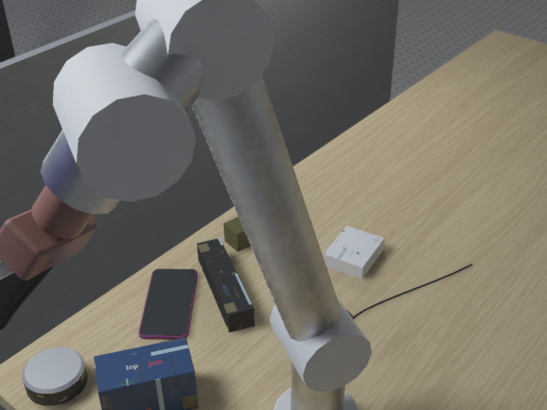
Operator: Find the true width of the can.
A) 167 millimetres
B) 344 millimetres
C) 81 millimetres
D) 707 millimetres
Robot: C) 81 millimetres
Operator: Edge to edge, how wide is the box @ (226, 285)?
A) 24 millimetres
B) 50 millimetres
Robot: B) 50 millimetres
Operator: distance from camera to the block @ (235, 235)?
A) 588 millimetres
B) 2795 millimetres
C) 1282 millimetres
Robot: C) 1282 millimetres
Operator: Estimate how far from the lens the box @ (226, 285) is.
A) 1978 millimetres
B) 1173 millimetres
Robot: B) 1173 millimetres
